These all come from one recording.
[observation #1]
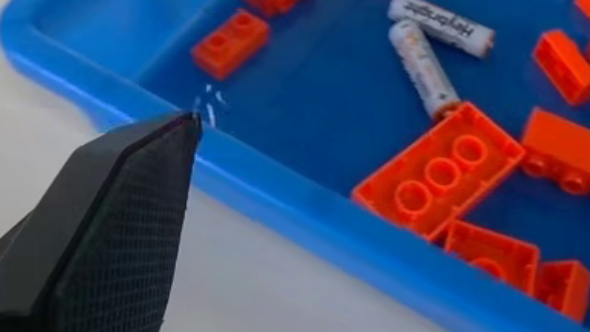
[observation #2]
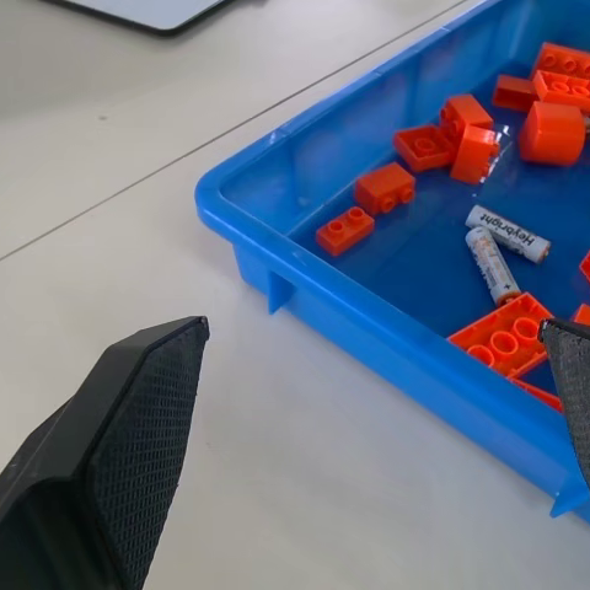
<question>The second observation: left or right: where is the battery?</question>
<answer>Right.</answer>
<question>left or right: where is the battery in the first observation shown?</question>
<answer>Right.</answer>
